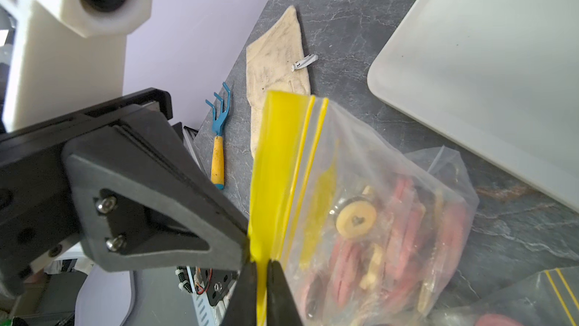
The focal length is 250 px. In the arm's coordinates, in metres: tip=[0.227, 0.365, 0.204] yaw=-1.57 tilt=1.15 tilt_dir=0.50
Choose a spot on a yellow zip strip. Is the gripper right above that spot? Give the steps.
Yellow zip strip: pixel (546, 270)
Where the gripper would land: (424, 276)
Offset right in the picture ≈ 0.075 m
Offset up in the picture ≈ 0.005 m
Picture right, in the arm's axes = (cos(yaw), sin(yaw)) = (cos(-1.57), sin(-1.57)) = (0.001, -1.000)
Picture up, in the arm's axes = (-sin(yaw), cos(yaw)) = (1.000, 0.001)
Move = offset right × picture right + offset up × picture up = 0.075 × (0.001, -1.000) + 0.005 × (1.000, 0.001) = (0.005, -0.075) m
Goal = tip + move = (0.227, 0.365) + (0.005, -0.075) = (0.232, 0.290) m
Distance to move = √(0.005² + (-0.075)²) = 0.075 m
Lined up (within 0.02 m)? 0.075 ≥ 0.02, so no
